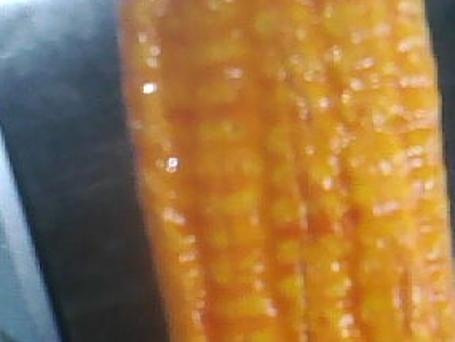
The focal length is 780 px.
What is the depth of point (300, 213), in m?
0.090
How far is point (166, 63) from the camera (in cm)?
9.0
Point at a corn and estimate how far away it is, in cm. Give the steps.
Position in the image: (281, 79)
Edges: (160, 283), (451, 251)
Span in the image = sqrt((451 - 160)^2 + (283 - 251)^2) = 293 px
Physical span ≈ 3.5 cm
Depth = focal length * physical span / span in the image = 780 * 3.5 / 293 = 9.3 cm
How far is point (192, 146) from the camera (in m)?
0.090
